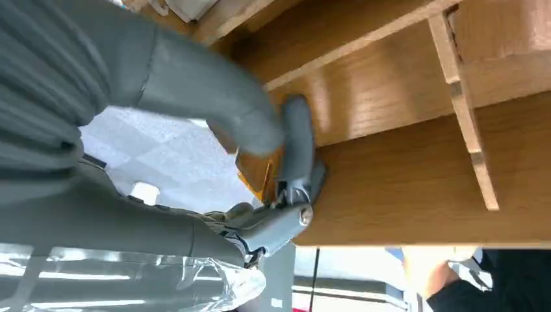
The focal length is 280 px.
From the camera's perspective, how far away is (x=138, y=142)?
2.127 metres

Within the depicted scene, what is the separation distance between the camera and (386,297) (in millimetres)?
4645

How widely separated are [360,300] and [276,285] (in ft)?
14.110

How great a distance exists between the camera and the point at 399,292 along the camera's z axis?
477.8 centimetres

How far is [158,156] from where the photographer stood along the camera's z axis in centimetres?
227.1

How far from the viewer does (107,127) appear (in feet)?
6.576

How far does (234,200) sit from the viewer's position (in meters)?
2.811

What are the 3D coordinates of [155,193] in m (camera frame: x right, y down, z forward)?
(-1.277, 0.376, 2.973)

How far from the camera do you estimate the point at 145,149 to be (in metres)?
2.209

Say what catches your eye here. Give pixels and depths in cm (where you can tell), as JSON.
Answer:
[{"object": "box", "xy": [402, 175]}, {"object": "pale sheet", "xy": [163, 162], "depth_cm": 235.1}]

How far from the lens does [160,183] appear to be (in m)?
2.782

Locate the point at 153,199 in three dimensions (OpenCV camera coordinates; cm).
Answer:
(-129.5, 43.7, 296.8)

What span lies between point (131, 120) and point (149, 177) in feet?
3.254
